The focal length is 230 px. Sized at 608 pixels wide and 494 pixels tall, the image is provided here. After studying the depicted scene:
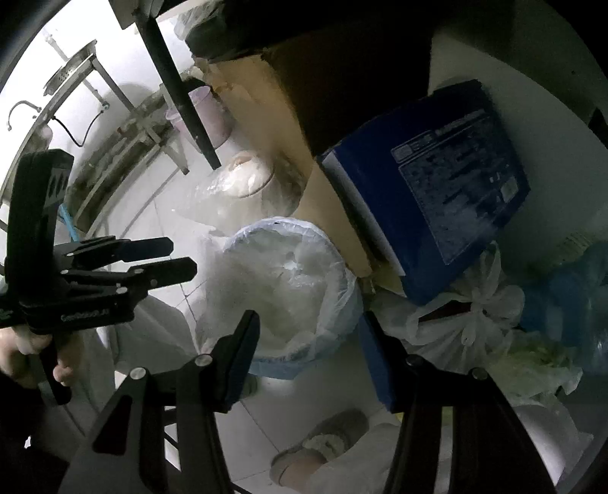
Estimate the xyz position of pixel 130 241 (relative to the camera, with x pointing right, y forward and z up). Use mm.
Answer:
(-160, 166, 11)

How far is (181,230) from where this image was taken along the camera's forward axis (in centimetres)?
80.1

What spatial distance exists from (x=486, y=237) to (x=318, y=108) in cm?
33.7

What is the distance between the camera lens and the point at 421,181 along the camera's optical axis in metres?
0.194

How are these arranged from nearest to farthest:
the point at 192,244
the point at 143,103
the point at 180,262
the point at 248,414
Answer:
the point at 180,262 → the point at 248,414 → the point at 192,244 → the point at 143,103

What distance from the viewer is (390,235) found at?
20.2 cm

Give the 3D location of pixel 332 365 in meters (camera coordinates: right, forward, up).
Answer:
(0.059, 0.510, -0.266)

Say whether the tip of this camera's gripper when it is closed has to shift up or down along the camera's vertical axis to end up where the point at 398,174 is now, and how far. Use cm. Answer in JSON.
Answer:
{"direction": "up", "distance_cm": 10.9}

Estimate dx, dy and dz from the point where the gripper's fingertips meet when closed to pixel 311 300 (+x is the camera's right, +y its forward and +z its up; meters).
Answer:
(0.005, 0.328, -0.055)

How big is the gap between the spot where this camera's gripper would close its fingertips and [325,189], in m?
0.138

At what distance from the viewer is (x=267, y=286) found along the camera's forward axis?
0.482 metres

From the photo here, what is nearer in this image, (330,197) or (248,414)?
(330,197)

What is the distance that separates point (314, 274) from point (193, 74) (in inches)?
49.73

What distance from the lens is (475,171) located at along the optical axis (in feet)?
0.656

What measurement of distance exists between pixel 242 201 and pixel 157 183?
0.782m

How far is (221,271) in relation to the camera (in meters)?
0.381

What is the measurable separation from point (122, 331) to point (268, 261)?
1.001 feet

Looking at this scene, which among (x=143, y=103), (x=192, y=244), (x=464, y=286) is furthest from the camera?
(x=143, y=103)

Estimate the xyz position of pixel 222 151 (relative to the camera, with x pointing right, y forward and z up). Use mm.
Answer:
(-385, 933, 461)

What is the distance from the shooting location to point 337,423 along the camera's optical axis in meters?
0.447

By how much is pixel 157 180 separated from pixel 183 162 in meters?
0.221

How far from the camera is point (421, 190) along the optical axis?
196mm

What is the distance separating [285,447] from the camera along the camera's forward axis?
44.6 cm

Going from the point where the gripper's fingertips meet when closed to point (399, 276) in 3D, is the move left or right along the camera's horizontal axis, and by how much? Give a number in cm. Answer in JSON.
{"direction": "right", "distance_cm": 8.9}

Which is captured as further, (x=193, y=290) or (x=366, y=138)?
(x=193, y=290)

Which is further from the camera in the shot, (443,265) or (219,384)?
(443,265)

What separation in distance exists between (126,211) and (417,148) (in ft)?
4.472
